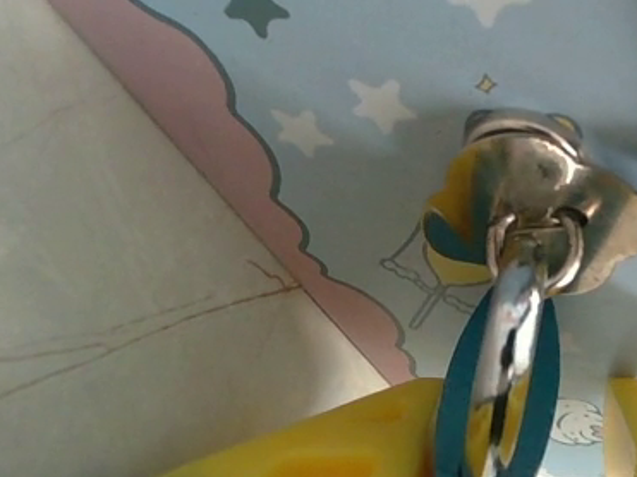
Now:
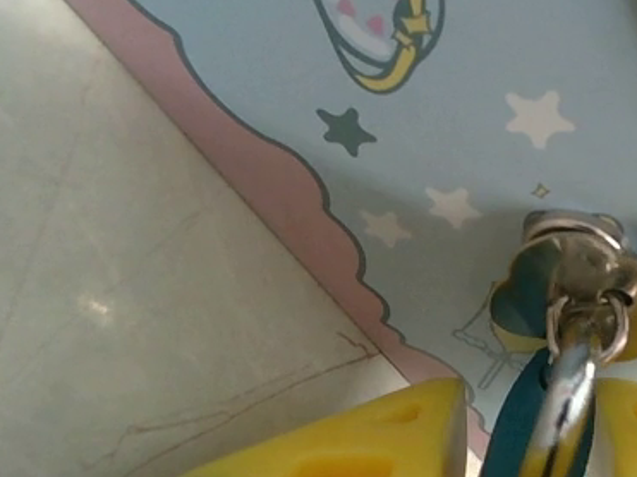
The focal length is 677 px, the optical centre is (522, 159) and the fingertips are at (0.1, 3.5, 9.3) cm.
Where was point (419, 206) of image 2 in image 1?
[342, 104]
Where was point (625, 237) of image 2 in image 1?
[584, 144]
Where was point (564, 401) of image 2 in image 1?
[508, 332]
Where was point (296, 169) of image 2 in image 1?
[193, 55]
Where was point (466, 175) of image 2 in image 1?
[397, 63]
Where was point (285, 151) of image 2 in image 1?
[179, 31]
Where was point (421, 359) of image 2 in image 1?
[346, 294]
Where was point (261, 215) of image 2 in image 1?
[155, 117]
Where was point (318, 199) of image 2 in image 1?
[221, 96]
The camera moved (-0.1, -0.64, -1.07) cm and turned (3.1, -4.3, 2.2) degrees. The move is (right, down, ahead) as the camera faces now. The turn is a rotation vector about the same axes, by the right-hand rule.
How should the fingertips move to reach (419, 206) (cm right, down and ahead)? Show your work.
Same point in image 1: (342, 104)
Lens distortion: small
With the camera's turn undone = (342, 104) rotated by (-3.1, 4.3, -2.2) degrees = (395, 147)
Disparity in y = 147 - 206 = -59 px
Pixels from centre = 147 - 159 = -12 px
Depth = (focal length · move down - pixels from centre · move ahead) / disparity = (677 · (-0.64) - (-12) · (-1.07)) / (-59) = (-433.28 - 12.84) / (-59) = -446.12 / (-59) = 7.6 cm
Right of the camera = (x - centre x) · depth / focal length = (419 - 522) · 7.6 / 677 = -1.2 cm
Down from the camera = (y - centre y) · depth / focal length = (206 - 159) · 7.6 / 677 = 0.5 cm
From the fingertips = (right, down, depth) - fingertips = (-1.2, 0.5, 7.6) - (0.1, 3.5, 9.3) = (-1.3, -3.0, -1.7) cm
Would closing now pinch that exact spot? no
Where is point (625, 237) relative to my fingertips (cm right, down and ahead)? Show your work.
Same point in image 1: (584, 144)
Lens distortion: small
With the camera's turn undone = (584, 144) rotated by (-3.1, 4.3, -2.2) degrees = (636, 177)
Disparity in y = 177 - 237 = -60 px
Pixels from centre = 177 - 159 = 18 px
Depth = (focal length · move down - pixels from centre · move ahead) / disparity = (677 · (-0.64) - 18 · (-1.07)) / (-60) = (-433.28 - (-19.26)) / (-60) = -414.02 / (-60) = 6.9 cm
Right of the camera = (x - centre x) · depth / focal length = (625 - 522) · 6.9 / 677 = 1.0 cm
Down from the camera = (y - centre y) · depth / focal length = (237 - 159) · 6.9 / 677 = 0.8 cm
From the fingertips = (right, down, depth) - fingertips = (1.0, 0.8, 6.9) - (0.1, 3.5, 9.3) = (0.9, -2.7, -2.4) cm
Would closing now pinch that exact spot? no
